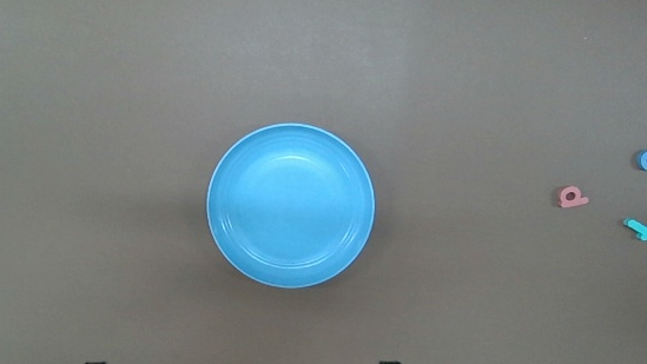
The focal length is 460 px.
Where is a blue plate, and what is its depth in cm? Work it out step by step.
Location: (291, 193)
Opposite edges: (232, 147), (349, 264)
Size in the image = √((349 - 232)² + (264 - 147)²) = 165 px
Physical size ≈ 19.7 cm
Depth = focal length · physical size / size in the image = 460 · 19.7 / 165 = 54.9 cm
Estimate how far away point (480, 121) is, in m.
0.536
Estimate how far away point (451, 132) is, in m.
0.539
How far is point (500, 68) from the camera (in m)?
0.525
